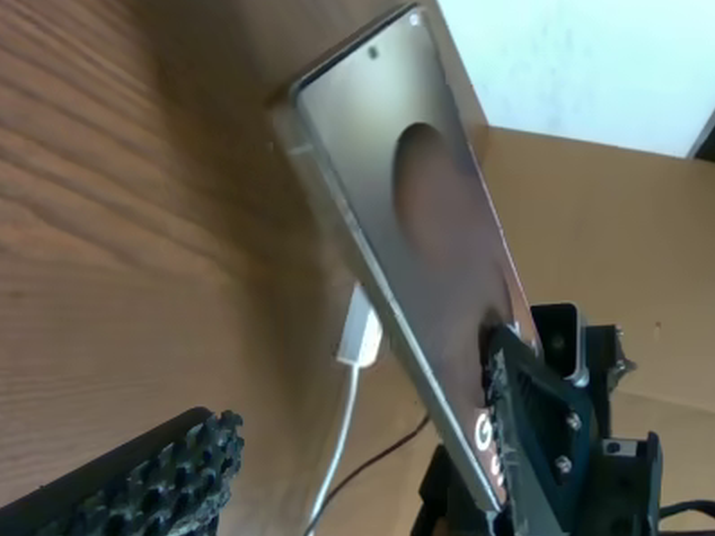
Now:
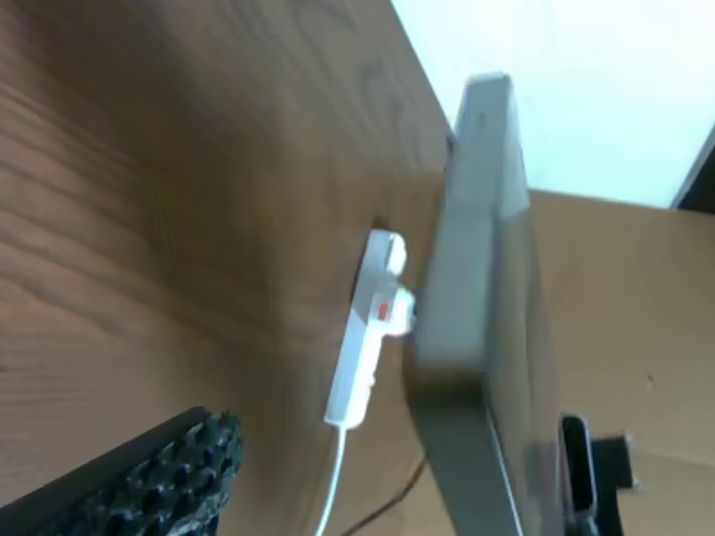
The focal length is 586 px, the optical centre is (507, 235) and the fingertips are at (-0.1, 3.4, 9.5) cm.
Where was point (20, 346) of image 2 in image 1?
[36, 272]
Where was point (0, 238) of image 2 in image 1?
[10, 161]
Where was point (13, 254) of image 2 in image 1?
[23, 178]
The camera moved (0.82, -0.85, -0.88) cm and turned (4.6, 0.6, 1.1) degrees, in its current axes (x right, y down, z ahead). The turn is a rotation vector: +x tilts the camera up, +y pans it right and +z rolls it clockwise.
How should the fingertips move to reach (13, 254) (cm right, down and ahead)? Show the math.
In image 1: (23, 178)
Lens distortion: small
Corrected for the turn = (23, 178) rotated by (-4.6, -0.6, -1.1) degrees = (14, 234)
Parallax in y = 234 − 254 = -20 px
Pixels from centre = 234 − 235 = -1 px
Depth = (focal length × move down − pixels from centre × move ahead) / parallax = (586 × (-0.85) − (-1) × (-0.88)) / (-20) = (-498.1 − 0.88) / (-20) = -498.98 / (-20) = 24.9 cm
Right of the camera ≈ -21.3 cm
Down from the camera ≈ 0.8 cm
From the fingertips = (right, down, depth) − fingertips = (-21.3, 0.8, 24.9) − (-0.1, 3.4, 9.5) = (-21.2, -2.6, 15.4) cm
Would closing now pinch that exact spot? no
